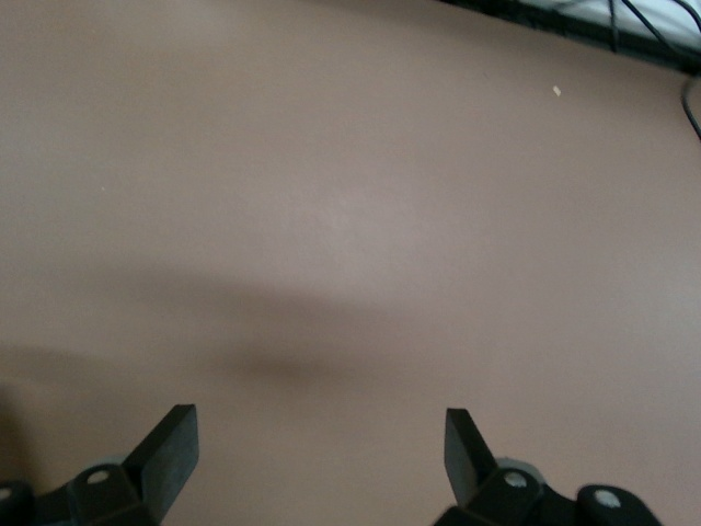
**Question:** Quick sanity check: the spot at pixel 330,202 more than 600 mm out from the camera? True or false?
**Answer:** False

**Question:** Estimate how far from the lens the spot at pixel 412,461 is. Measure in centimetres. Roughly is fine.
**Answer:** Close to 46 cm.

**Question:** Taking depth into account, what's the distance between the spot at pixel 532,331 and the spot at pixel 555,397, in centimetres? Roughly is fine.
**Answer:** Approximately 8 cm.

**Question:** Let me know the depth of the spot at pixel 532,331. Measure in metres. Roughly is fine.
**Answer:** Estimated at 0.47 m.

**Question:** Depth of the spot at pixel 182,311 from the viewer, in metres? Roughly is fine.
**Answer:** The depth is 0.43 m.

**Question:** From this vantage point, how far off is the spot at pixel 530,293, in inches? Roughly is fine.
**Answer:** Close to 18 in.

